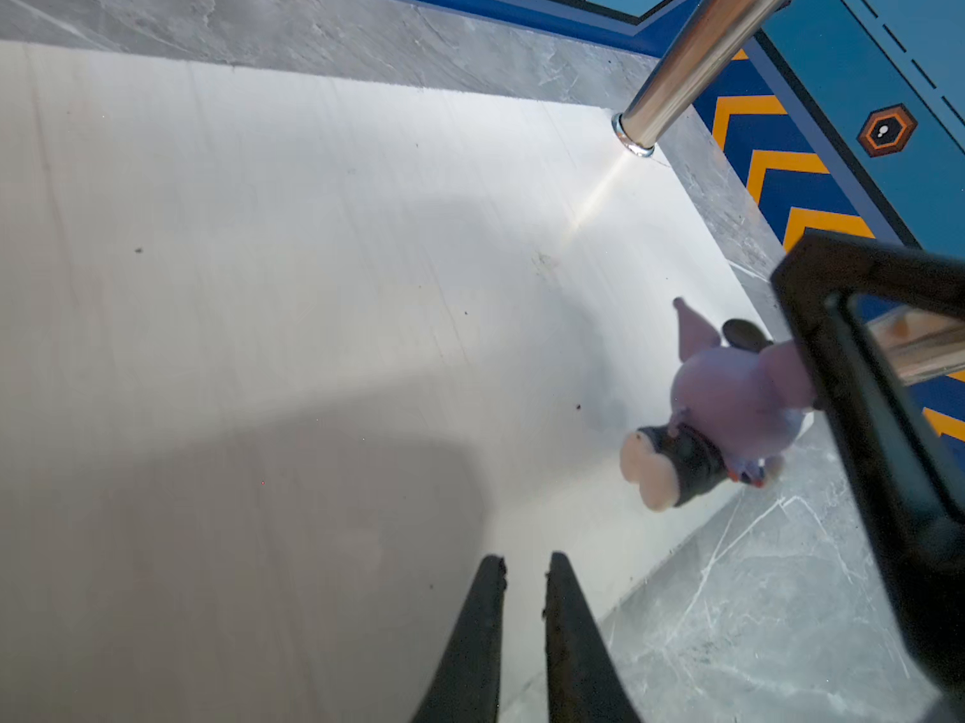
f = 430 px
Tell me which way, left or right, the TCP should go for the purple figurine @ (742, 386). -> right
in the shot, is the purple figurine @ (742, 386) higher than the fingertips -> yes
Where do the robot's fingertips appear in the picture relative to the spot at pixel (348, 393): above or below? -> below
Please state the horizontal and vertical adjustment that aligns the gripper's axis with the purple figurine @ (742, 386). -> 0.059 m right, 0.023 m up
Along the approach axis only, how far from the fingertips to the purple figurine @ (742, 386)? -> 0.036 m
